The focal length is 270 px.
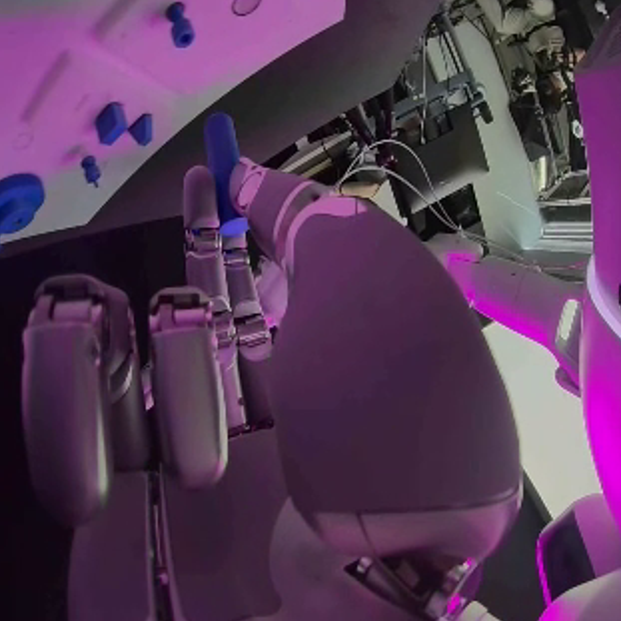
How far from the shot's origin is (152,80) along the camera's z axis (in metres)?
0.14

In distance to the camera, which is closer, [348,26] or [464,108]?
[348,26]

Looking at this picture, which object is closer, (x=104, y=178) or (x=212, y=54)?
(x=212, y=54)

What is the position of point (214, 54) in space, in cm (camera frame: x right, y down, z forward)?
(-7.4, -15.9, 16.2)

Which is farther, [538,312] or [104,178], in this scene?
[538,312]

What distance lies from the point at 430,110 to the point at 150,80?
157.1cm

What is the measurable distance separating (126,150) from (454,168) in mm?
1547

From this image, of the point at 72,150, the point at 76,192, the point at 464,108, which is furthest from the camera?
the point at 464,108

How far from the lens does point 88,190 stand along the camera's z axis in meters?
0.22

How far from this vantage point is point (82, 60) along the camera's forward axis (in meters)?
0.09

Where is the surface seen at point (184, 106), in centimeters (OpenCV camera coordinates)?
(-12.0, -15.4, 20.8)

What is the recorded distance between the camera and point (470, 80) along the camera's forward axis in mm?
1048

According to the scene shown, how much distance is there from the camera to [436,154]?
1290 millimetres

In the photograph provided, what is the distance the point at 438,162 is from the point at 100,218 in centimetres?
151.9

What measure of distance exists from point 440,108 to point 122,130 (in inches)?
64.61

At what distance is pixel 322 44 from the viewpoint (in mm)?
246

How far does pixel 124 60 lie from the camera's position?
111mm

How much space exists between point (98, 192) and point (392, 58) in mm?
490

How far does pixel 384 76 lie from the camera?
0.45 m

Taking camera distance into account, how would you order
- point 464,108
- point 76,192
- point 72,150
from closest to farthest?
point 72,150 < point 76,192 < point 464,108

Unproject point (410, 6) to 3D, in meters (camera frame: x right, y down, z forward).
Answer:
(0.130, -0.293, 0.231)

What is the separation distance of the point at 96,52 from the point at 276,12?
13.4 cm

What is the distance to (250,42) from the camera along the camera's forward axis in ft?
0.57
